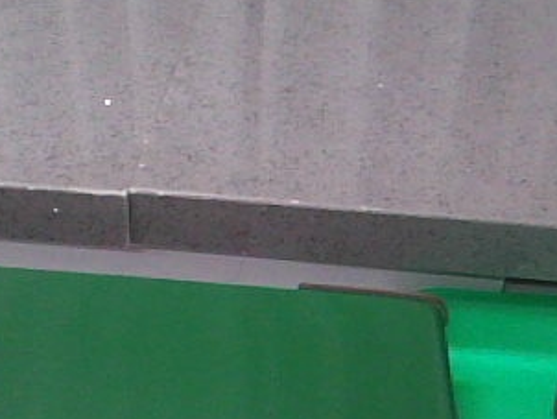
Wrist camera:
Checking the spot at pixel [78, 168] against the spot at pixel [480, 59], the farther from the camera turns out to be the spot at pixel [480, 59].
Checking the spot at pixel [443, 211] against the spot at pixel [314, 104], the farther from the camera turns out to be the spot at pixel [314, 104].
Checking the spot at pixel [174, 355] against the spot at pixel [478, 150], the farther from the camera turns out to be the spot at pixel [478, 150].
From the lens, the spot at pixel [32, 126] is about 23 in away.
